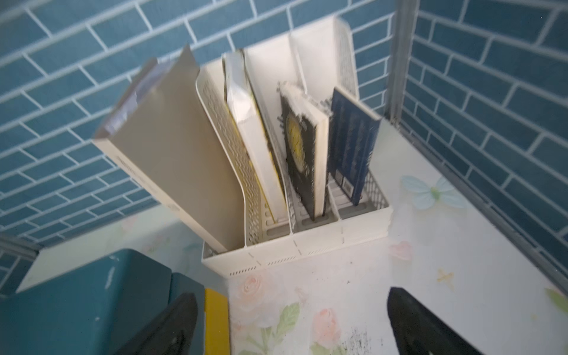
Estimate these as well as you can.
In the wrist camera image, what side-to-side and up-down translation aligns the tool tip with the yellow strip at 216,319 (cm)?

Just 11.5 cm left and 24.7 cm down.

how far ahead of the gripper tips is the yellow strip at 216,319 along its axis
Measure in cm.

About 13.5 cm along the axis.

